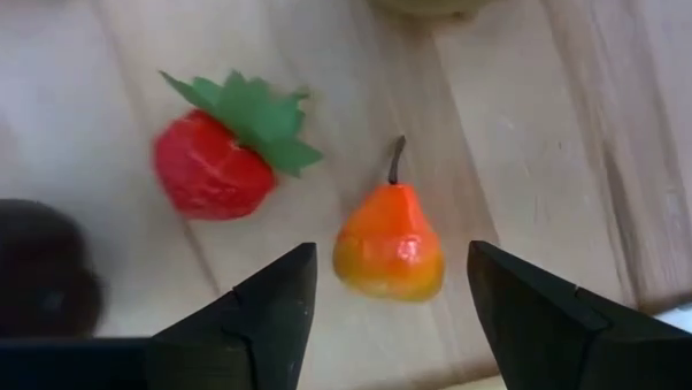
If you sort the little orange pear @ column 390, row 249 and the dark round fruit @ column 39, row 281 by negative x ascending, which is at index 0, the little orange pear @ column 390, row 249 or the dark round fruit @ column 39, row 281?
The little orange pear
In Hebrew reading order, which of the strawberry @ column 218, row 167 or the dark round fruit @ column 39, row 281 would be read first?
The strawberry
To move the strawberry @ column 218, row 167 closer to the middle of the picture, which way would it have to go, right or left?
Right
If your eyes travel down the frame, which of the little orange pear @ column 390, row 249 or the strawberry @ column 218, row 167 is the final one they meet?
The little orange pear
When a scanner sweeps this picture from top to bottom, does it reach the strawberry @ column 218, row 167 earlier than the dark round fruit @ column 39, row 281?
Yes
